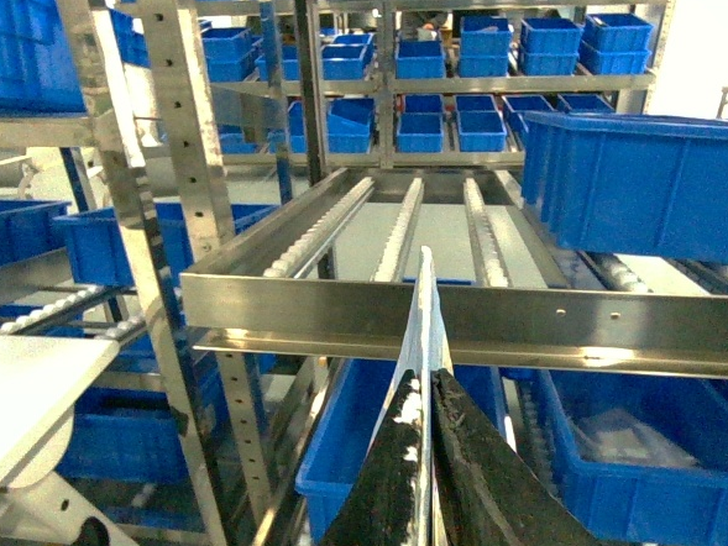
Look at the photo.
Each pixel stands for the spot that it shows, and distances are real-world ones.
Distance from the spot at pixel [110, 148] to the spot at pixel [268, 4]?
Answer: 0.627 m
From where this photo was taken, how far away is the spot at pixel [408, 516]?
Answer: 0.062 m
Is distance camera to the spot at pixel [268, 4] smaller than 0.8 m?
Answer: no
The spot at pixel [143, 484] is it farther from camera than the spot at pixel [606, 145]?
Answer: yes
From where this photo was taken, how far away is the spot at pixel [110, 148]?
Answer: 0.642 m
